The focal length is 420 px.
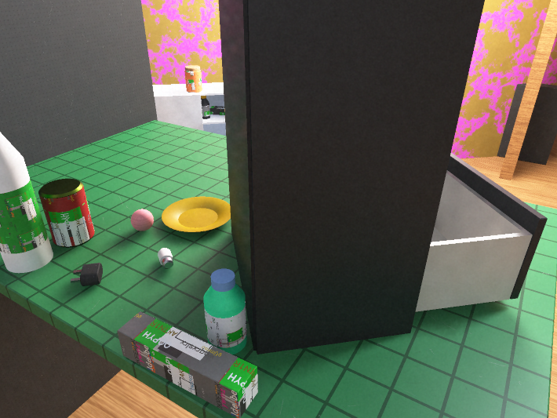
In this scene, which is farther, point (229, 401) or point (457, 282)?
point (457, 282)

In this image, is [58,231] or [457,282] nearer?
[457,282]

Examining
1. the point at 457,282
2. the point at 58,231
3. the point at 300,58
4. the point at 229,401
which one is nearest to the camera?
the point at 300,58

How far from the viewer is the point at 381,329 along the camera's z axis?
23.06 inches

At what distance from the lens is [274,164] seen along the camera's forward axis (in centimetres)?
43.3

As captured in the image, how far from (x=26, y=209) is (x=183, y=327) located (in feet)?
1.067

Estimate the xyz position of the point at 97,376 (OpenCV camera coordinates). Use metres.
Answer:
(-0.655, 0.605, 1.516)

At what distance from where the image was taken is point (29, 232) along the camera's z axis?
0.686 metres

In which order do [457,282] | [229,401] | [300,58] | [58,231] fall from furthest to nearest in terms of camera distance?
[58,231] > [457,282] > [229,401] > [300,58]

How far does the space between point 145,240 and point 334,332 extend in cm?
41.2

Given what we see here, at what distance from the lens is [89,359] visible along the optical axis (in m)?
1.462

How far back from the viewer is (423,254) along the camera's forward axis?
0.533 m

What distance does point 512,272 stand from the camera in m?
0.615

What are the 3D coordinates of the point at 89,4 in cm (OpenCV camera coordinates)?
(-50.7, -55.1, 112.9)

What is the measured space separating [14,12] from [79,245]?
2.012 feet

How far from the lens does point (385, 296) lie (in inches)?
21.87

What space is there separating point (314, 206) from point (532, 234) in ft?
1.084

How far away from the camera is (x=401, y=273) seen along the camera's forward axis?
1.775ft

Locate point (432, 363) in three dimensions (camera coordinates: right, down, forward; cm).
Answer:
(20.0, 20.0, 55.5)

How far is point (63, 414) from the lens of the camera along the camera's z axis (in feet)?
4.669

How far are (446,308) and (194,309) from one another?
14.98 inches

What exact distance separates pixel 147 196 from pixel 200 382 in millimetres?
557
